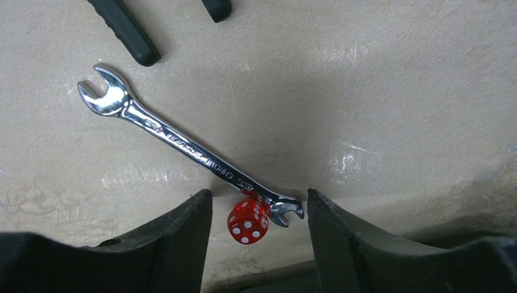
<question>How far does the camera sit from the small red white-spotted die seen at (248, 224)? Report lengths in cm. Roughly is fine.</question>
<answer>Around 14 centimetres.</answer>
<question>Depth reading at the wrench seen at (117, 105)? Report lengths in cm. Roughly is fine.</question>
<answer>13 centimetres or so.</answer>
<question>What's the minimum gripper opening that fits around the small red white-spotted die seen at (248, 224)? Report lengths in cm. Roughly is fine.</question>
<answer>Looks like 2 centimetres.</answer>
